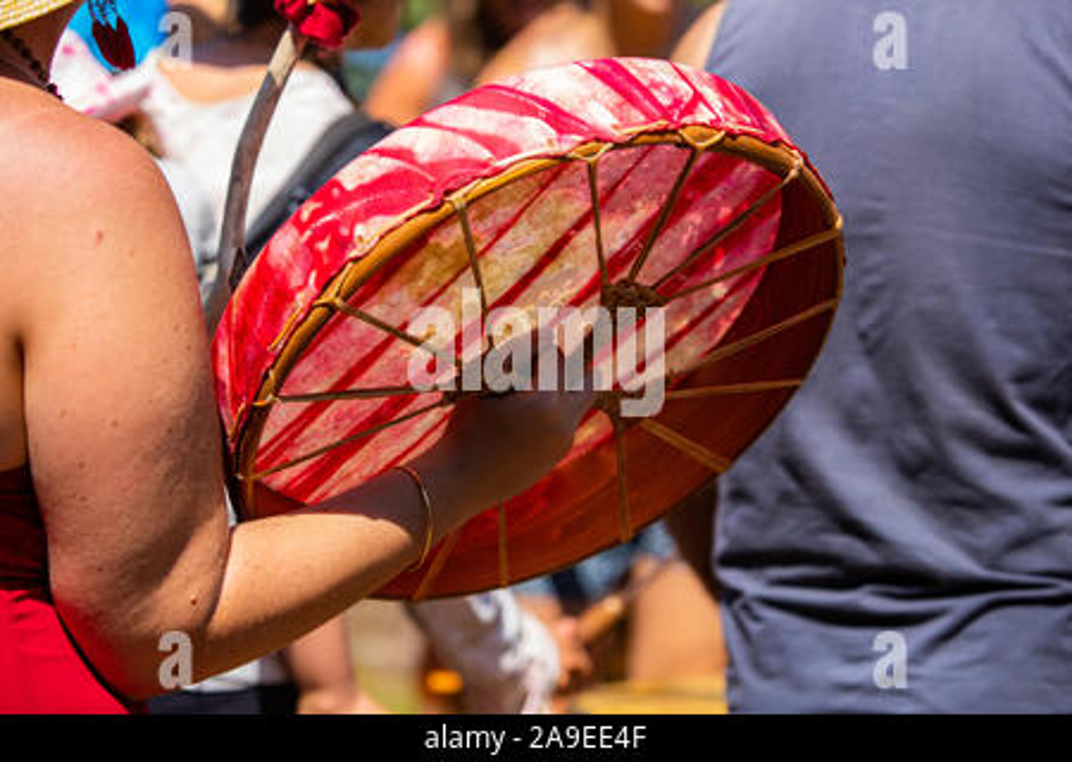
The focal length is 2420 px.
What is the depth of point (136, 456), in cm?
126.6
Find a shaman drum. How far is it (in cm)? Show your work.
Pixel: (534, 246)
Endpoints: (225, 422), (825, 189)
Apparent size = sqrt((825 - 225)^2 + (422 - 189)^2) = 644 px
Real size: about 40.0 cm
Distance from the camera = focal length * real size / apparent size = 2420 * 40.0 / 644 = 150.3 cm
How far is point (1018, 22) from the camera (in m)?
1.779
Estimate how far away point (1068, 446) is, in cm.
180.3
